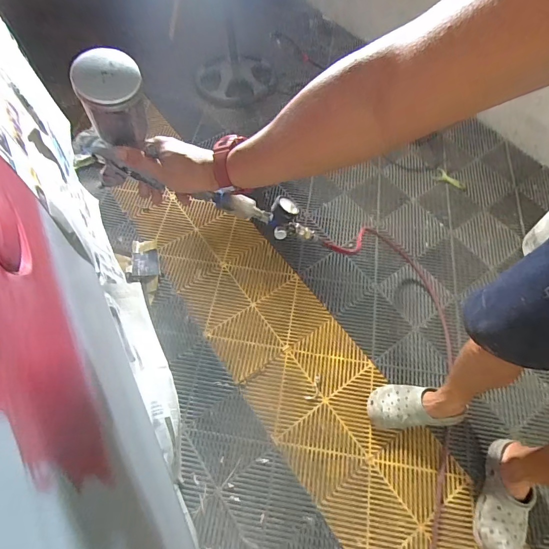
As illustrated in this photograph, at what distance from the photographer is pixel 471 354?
2.657 ft

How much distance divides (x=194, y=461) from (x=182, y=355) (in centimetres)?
31.9

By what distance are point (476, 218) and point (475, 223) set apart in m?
0.03

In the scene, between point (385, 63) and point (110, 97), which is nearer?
point (385, 63)

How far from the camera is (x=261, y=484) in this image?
1.02 m

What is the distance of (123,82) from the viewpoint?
446mm

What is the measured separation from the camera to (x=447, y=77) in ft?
0.87

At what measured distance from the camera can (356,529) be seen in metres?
0.97

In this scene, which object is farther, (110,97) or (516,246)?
(516,246)

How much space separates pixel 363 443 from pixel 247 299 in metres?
0.59

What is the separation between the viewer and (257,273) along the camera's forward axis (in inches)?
53.16

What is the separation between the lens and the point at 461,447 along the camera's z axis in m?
1.06

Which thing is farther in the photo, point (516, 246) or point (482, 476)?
point (516, 246)

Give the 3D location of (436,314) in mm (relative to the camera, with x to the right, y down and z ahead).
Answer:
(562, 138, 1254)

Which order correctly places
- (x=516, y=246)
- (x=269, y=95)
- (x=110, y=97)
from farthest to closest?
1. (x=269, y=95)
2. (x=516, y=246)
3. (x=110, y=97)

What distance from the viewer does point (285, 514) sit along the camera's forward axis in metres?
0.99

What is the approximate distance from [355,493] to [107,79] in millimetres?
1112

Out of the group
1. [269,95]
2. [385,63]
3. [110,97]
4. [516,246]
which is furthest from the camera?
[269,95]

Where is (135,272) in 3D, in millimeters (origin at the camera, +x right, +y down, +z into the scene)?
(-501, -6, 1301)

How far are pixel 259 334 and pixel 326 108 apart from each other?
948 mm

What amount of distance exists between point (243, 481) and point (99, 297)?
648mm

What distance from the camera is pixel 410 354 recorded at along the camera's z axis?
119.5cm

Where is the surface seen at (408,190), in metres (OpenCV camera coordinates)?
(0.550, -0.345, 1.477)
